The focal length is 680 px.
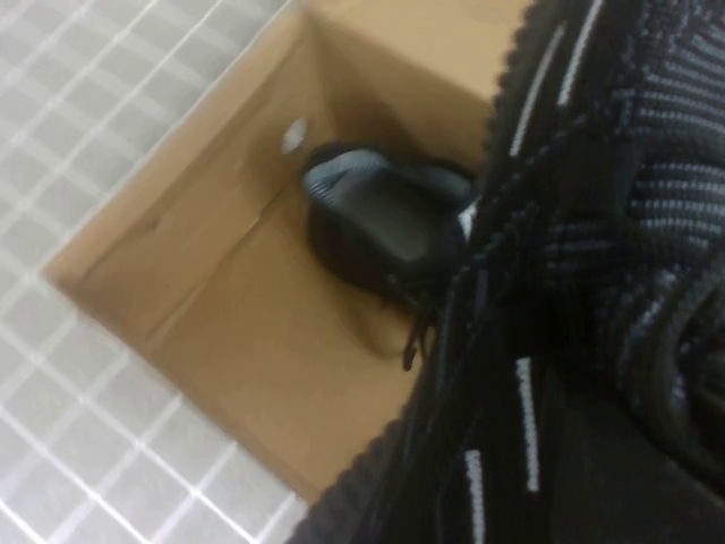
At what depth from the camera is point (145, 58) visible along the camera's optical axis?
0.548 m

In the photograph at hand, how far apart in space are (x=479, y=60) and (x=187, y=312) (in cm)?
24.3

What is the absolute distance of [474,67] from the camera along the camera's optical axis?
371mm

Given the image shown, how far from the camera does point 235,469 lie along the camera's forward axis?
416 mm

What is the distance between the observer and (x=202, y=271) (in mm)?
457

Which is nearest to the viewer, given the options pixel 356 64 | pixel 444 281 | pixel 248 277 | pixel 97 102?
pixel 444 281

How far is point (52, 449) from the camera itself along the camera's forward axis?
1.407ft

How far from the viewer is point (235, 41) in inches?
21.54

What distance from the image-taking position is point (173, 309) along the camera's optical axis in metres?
0.454

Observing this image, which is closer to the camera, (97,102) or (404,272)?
(404,272)

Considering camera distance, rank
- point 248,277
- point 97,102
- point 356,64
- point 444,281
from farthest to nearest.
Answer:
1. point 97,102
2. point 248,277
3. point 356,64
4. point 444,281

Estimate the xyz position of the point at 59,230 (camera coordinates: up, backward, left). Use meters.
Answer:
(0.035, -0.492, 0.210)

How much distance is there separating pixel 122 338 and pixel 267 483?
0.128 m

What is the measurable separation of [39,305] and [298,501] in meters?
0.224

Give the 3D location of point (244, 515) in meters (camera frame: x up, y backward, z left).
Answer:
(-0.140, -0.406, 0.064)

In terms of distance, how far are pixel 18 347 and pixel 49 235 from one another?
0.084 m

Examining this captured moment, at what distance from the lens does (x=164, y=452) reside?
1.388ft

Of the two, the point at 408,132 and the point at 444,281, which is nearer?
the point at 444,281

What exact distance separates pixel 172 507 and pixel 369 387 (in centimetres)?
13.8

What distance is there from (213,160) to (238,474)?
188 mm

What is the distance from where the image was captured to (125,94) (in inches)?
21.10

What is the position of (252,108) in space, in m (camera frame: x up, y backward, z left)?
(0.098, -0.391, 0.058)

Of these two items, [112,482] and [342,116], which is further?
[342,116]
